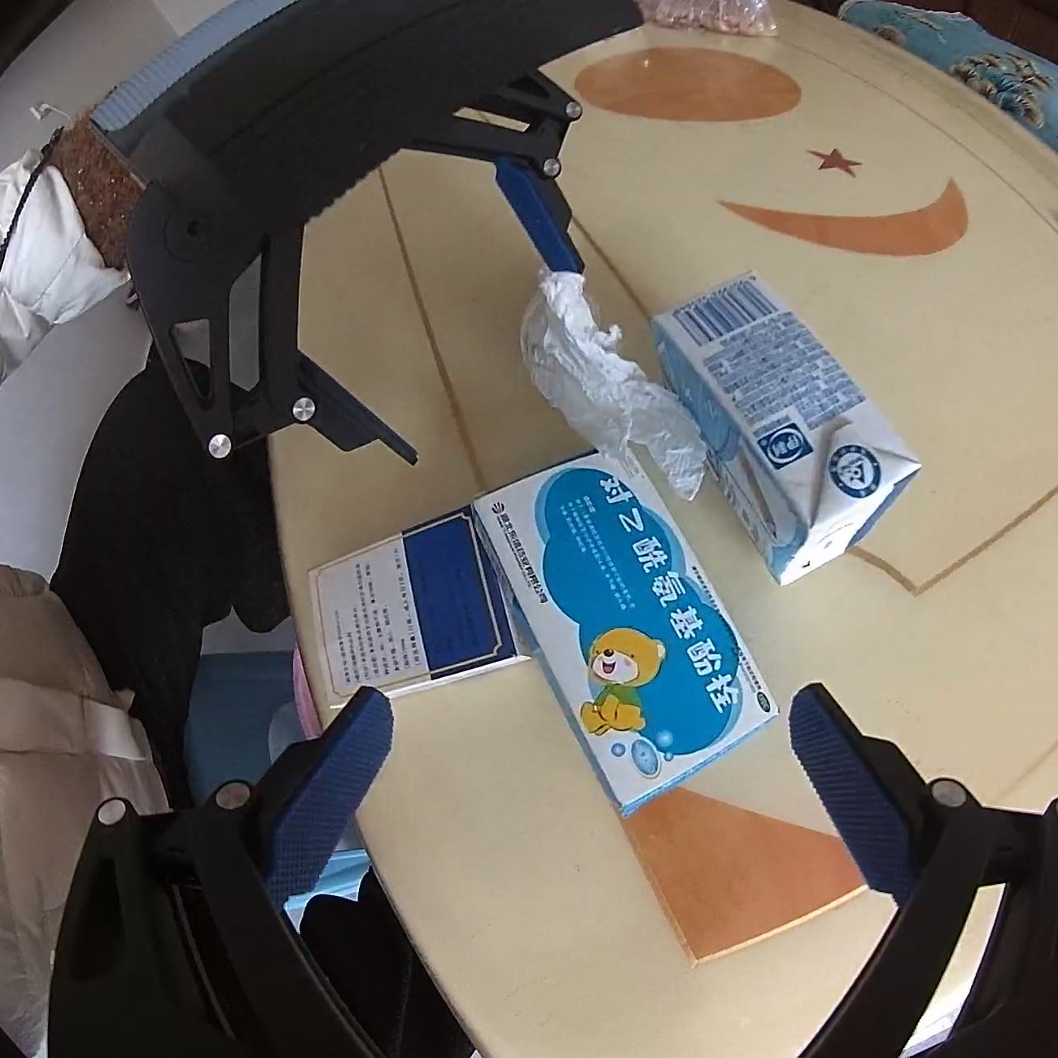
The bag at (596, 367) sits 15 cm from the camera.
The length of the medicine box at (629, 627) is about 11 cm.
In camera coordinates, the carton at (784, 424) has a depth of 12 cm.
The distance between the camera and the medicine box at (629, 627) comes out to 15 cm.
